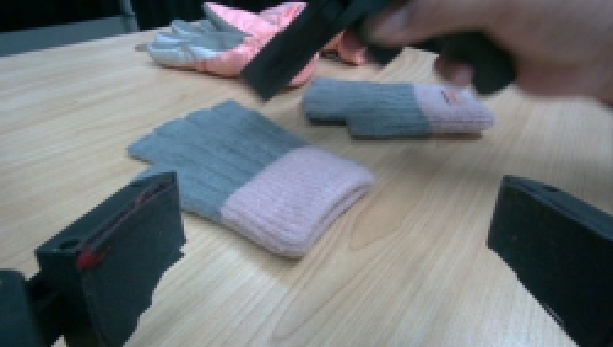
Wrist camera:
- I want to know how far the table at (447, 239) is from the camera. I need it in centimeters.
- 17.0 centimeters.
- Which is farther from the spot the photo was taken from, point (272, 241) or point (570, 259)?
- Point (272, 241).
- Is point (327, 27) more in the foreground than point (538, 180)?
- Yes.
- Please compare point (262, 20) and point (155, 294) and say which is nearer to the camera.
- Point (155, 294).
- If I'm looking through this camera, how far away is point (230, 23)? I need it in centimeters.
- 35.2 centimeters.
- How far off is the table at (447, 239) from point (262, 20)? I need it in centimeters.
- 31.4 centimeters.
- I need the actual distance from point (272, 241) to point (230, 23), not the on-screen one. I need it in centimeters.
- 29.2 centimeters.
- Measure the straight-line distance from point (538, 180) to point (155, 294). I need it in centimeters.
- 24.5 centimeters.
